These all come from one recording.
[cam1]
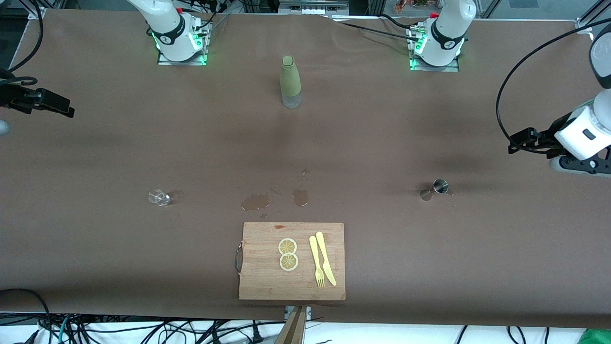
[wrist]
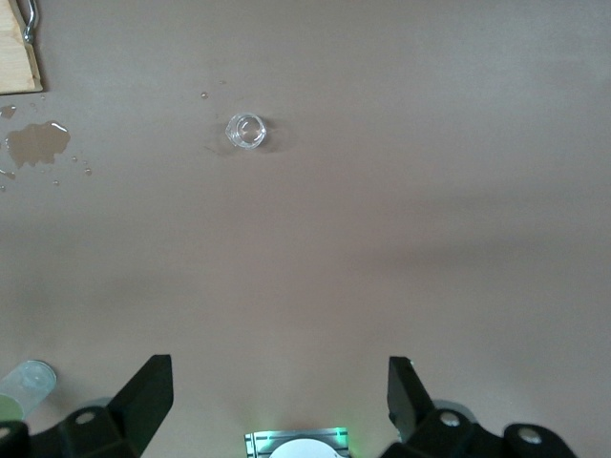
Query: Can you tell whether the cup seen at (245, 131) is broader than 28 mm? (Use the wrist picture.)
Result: Yes
